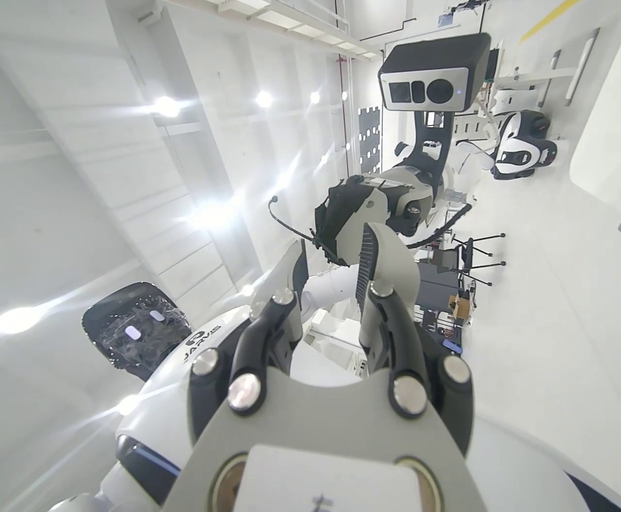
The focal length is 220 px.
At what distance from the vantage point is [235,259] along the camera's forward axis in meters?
4.808

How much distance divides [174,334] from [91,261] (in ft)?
12.717

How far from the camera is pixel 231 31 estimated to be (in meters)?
3.778

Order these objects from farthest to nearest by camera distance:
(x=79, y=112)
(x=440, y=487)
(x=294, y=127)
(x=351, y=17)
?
(x=351, y=17)
(x=294, y=127)
(x=79, y=112)
(x=440, y=487)

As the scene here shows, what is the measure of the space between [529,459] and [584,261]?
6.086ft

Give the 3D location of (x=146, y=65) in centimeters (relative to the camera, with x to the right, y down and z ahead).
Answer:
(-272.5, -260.0, 322.1)

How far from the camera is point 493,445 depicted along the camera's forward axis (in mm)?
246

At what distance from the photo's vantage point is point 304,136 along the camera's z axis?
5.539 m

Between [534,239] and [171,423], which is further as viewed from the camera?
[534,239]

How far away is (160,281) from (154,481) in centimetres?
432.1

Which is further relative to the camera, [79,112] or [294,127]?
[294,127]

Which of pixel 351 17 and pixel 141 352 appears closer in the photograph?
pixel 141 352

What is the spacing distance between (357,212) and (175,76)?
4.934 meters

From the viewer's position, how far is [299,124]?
532.3 centimetres

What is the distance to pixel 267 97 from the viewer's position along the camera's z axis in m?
4.474

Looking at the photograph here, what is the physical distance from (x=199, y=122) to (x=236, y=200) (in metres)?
1.433

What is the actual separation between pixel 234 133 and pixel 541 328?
5062 mm

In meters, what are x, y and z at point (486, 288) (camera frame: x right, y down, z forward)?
(2.311, 0.723, 3.172)

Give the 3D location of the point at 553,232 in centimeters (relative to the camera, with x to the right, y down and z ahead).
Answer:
(187.6, -5.5, 180.8)

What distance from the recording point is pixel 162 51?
11.097ft

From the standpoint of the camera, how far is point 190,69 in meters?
3.387

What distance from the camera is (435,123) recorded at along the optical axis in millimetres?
204

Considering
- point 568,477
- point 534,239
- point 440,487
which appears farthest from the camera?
point 534,239
